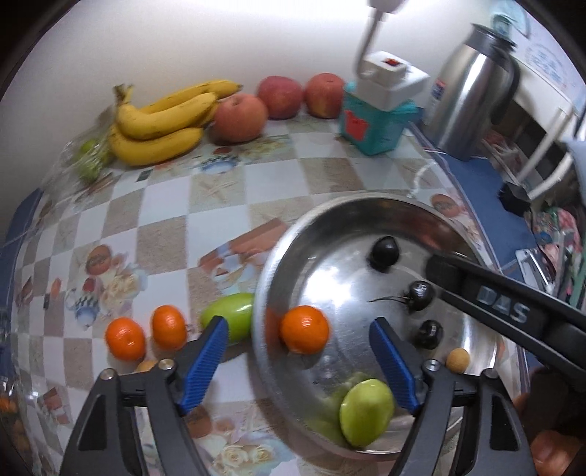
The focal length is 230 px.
(1) With pixel rows counted downward from the top edge, which has the larger row number, the white power strip or the tangerine seen at (x=304, y=334)?
Solution: the tangerine
(2) If the image is rotated 180 degrees, which side of the small tan fruit seen at (x=457, y=360) does the tangerine seen at (x=304, y=334) end up on: right or left?
Solution: right
(3) Imagine arms parked at each side of the frame. Which arm, right or left, would need to stretch less to reach the white power strip?
Solution: right
